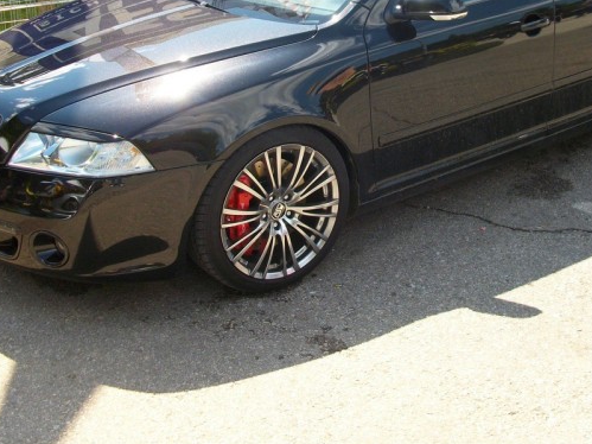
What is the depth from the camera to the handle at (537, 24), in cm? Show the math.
Edge pixels: (522, 32), (548, 17)
Actual size parallel to the image plane ≈ 12.7 cm
Apparent size = √((548 − 522)² + (32 − 17)²) = 30 px
Focal length ≈ 930 px
Distance from the camera = focal length × actual size ÷ apparent size = 930 × 12.7 ÷ 30 = 393.7 cm
